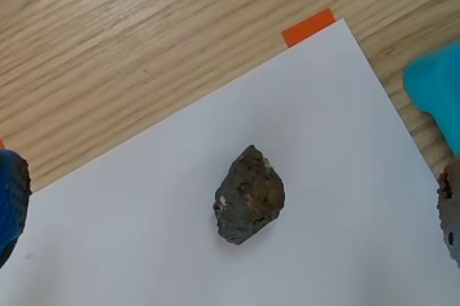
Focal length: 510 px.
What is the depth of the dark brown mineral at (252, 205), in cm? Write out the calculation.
True size ≈ 1.8 cm
Endpoints: (224, 178), (269, 222)
Apparent size = sqrt((269 - 224)^2 + (222 - 178)^2) = 63 px
Distance = focal length * true size / apparent size = 510 * 1.8 / 63 = 14.6 cm
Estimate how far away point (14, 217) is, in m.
0.104
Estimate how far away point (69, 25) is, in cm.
16.4
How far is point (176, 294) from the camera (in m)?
0.161
